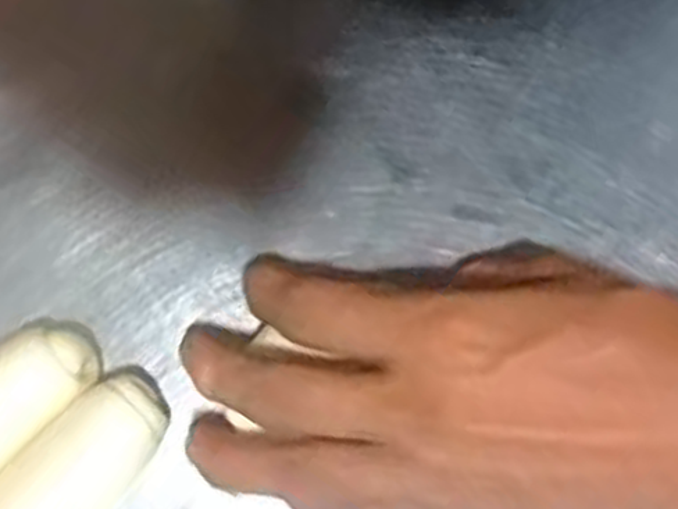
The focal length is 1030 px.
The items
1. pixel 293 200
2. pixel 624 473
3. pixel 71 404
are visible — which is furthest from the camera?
pixel 293 200

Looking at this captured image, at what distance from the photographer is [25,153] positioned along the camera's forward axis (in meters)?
0.384

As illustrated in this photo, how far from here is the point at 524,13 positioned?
15.62 inches

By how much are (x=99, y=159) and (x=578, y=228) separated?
0.179 m

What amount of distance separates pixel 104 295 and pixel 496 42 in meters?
0.175

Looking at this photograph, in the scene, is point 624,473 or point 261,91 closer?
point 624,473

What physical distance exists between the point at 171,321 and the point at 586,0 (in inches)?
7.84

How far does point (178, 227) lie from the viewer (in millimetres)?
378

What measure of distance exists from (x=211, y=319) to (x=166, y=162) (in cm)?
6.2

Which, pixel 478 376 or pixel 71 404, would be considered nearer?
pixel 478 376

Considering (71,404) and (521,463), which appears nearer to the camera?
(521,463)

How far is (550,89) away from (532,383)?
0.152 meters

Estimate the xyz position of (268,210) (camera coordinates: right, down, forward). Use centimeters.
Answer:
(-2.6, -1.6, 37.9)

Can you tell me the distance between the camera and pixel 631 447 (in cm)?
27.3

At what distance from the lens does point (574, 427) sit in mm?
277

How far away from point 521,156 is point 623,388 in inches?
5.38

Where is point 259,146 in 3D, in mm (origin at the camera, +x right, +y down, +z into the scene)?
(-30, -40, 385)

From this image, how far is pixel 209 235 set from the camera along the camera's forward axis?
1.235 ft

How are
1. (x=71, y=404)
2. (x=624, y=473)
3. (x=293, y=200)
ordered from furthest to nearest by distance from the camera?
1. (x=293, y=200)
2. (x=71, y=404)
3. (x=624, y=473)

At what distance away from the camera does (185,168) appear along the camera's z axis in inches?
15.05

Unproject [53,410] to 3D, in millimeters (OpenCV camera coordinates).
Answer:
(-95, 52, 342)

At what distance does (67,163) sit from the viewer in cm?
38.3

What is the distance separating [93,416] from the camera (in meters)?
0.342
